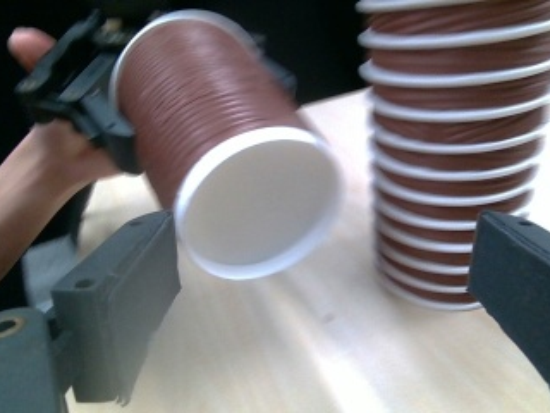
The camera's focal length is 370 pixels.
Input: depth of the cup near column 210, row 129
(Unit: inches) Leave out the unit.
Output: 5.1
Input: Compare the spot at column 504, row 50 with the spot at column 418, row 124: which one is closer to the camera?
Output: spot at column 504, row 50
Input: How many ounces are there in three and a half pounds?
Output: There are 56 ounces in three and a half pounds.
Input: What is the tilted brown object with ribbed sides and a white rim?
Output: A disposable cup
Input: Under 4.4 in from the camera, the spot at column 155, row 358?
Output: no
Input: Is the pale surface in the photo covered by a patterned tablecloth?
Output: No, it is not.
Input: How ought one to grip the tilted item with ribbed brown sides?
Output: Gently, to avoid crushing it.
